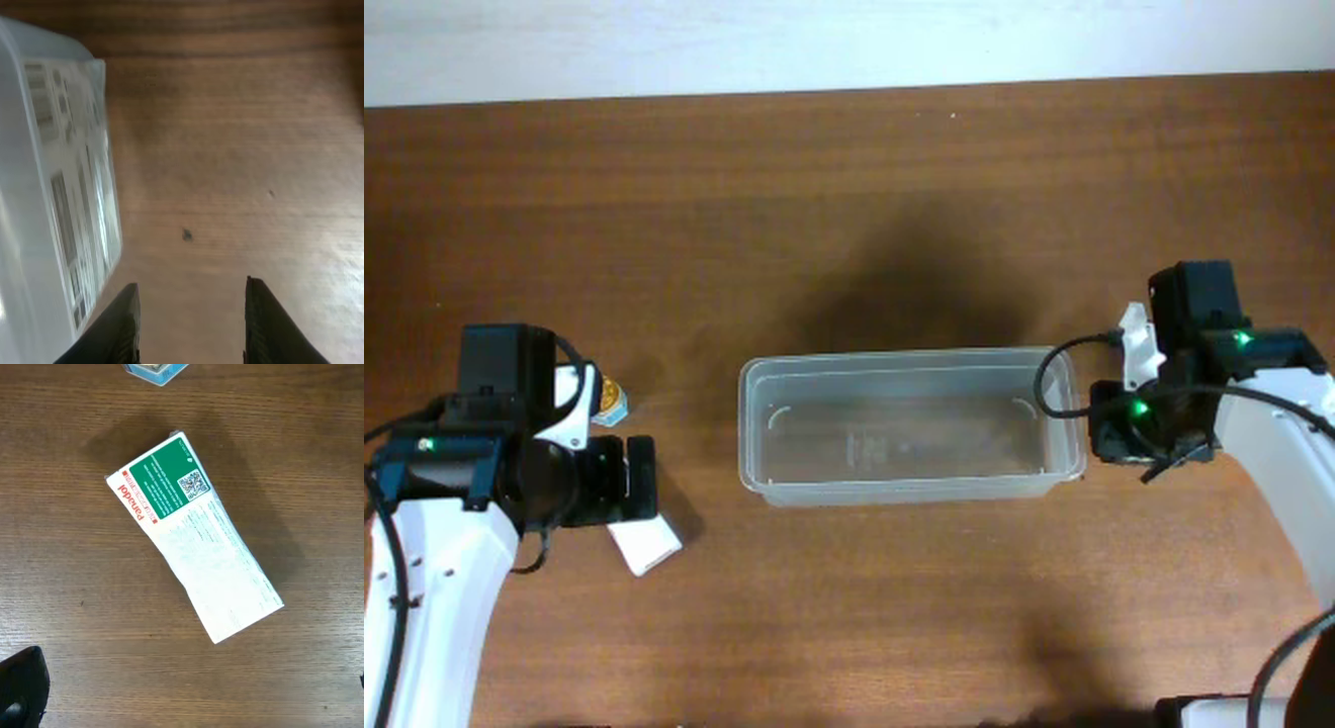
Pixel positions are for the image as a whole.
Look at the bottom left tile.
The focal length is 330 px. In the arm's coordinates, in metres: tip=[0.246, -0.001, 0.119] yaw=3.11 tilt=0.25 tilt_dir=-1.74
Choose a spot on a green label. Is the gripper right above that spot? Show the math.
Green label: pixel (165, 478)
Spot straight below the gripper: (201, 568)
Offset right in the picture ≈ -0.021 m
Offset up in the picture ≈ 0.052 m
Picture right, in the arm's axes = (cos(yaw), sin(yaw)) = (cos(3.11), sin(3.11)) = (-1.000, 0.032)
Picture up, in the arm's axes = (-sin(yaw), cos(yaw)) = (-0.032, -1.000)
Move = offset right × picture right + offset up × picture up = -0.021 × (-1.000, 0.032) + 0.052 × (-0.032, -1.000) = (0.019, -0.053) m
Target = tip + move = (0.246, -0.001) + (0.019, -0.053) = (0.265, -0.054) m
Length of the move = √(0.019² + (-0.053)²) = 0.056 m
Lined up (within 0.02 m)? 0.056 ≥ 0.02, so no
